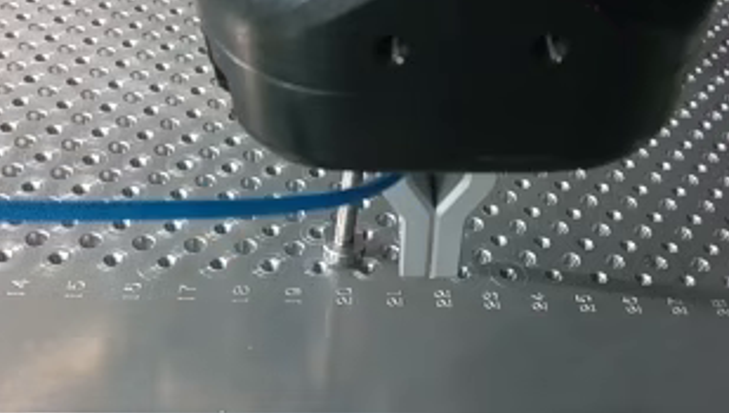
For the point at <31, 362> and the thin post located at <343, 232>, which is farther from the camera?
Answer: thin post located at <343, 232>
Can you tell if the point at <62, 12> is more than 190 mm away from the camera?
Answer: Yes.
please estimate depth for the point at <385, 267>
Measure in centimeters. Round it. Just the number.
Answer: 29
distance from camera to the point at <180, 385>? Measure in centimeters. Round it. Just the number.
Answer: 24
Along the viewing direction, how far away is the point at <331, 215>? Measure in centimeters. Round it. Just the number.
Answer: 32
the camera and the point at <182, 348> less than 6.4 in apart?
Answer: No.
